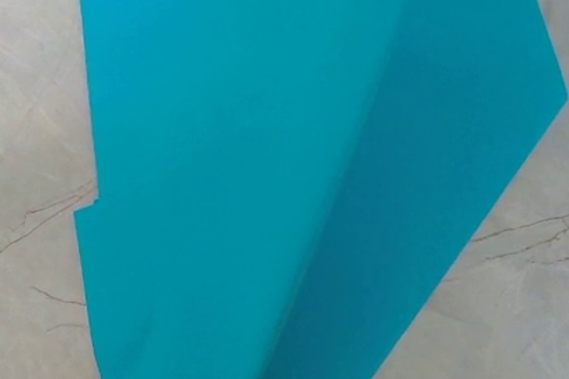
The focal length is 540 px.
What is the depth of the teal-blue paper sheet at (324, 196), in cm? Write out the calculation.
Actual span ≈ 8.2 cm
Opposite edges: (100, 198), (497, 196)
Span in pixels = sqrt((497 - 100)^2 + (198 - 196)^2) = 397 px
Distance = focal length * actual span / span in pixels = 540 * 8.2 / 397 = 11.2 cm
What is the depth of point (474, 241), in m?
0.107
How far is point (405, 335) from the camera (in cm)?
10.6
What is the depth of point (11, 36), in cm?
13.0
